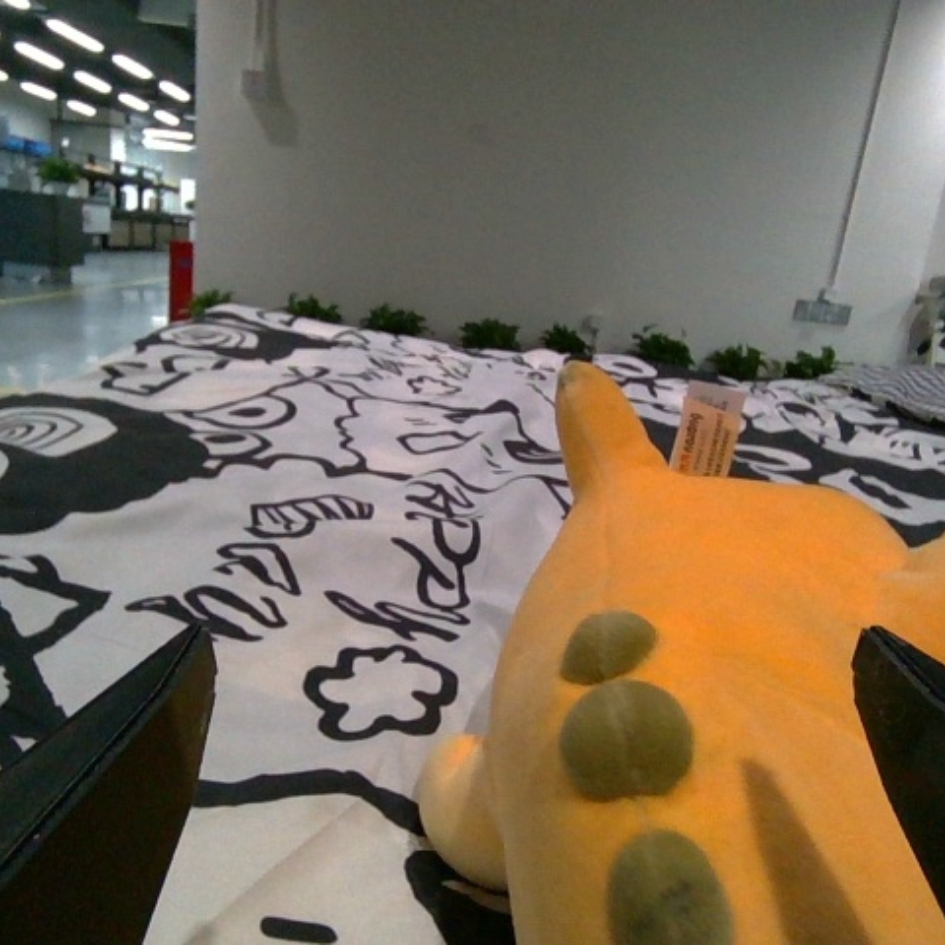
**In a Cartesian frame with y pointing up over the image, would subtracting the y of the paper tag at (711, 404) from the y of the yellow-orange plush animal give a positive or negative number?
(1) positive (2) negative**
2

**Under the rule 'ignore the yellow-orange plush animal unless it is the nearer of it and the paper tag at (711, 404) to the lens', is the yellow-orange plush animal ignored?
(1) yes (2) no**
2

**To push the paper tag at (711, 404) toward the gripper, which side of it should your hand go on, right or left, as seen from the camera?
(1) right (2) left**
1

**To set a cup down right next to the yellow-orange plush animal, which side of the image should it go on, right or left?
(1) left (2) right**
2

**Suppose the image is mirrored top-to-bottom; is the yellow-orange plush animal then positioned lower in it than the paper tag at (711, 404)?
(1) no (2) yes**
1

